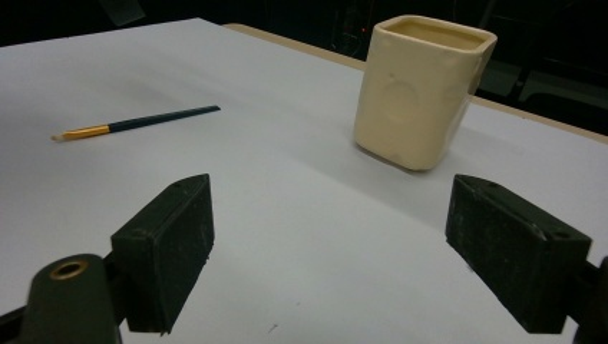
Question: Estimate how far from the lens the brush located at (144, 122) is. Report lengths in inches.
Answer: The z-distance from the camera to the brush located at (144, 122) is 11.8 in.

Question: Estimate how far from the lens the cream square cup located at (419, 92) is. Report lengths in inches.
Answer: The z-distance from the camera to the cream square cup located at (419, 92) is 9.1 in.

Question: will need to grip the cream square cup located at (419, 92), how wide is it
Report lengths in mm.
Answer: The physical width of the cream square cup located at (419, 92) comes out to 87 mm.

